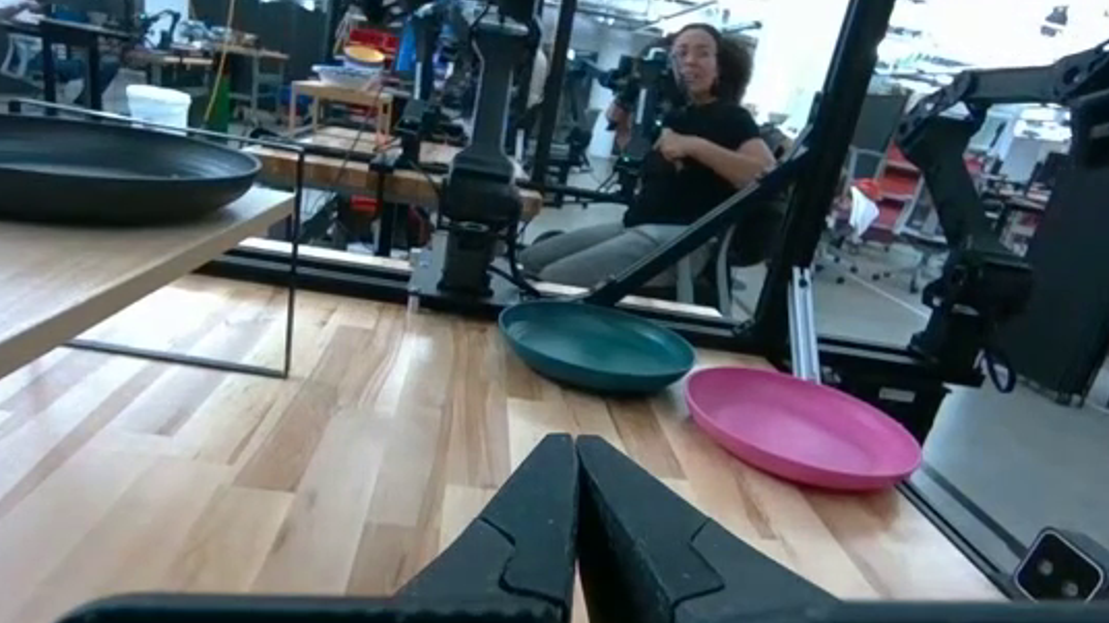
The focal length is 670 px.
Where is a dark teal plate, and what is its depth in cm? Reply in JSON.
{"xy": [586, 344], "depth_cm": 69.8}
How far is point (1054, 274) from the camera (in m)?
3.46
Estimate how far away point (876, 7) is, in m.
0.68
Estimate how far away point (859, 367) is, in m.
0.82
